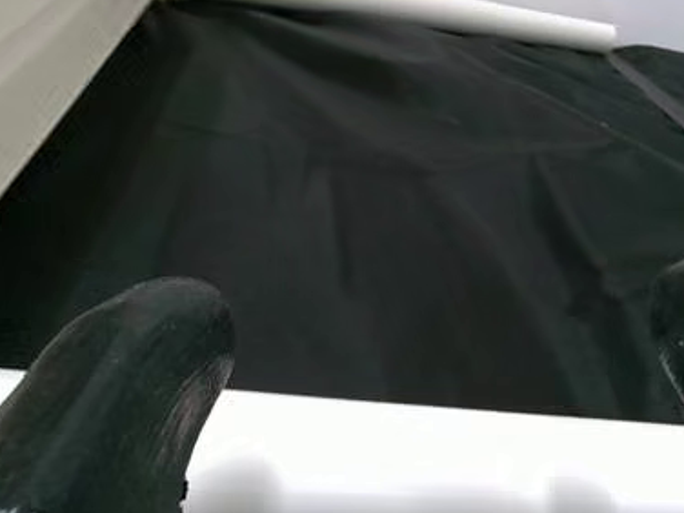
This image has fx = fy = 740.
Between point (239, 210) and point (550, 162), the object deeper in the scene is point (550, 162).
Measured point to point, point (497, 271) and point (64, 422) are 22 cm apart.
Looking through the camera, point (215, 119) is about 37 cm away.
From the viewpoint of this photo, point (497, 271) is 27 cm away.
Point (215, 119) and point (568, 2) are 38 cm apart.
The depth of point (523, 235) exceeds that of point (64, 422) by 23 cm.
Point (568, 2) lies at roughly 60 cm from the camera.
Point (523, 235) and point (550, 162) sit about 9 cm from each other.
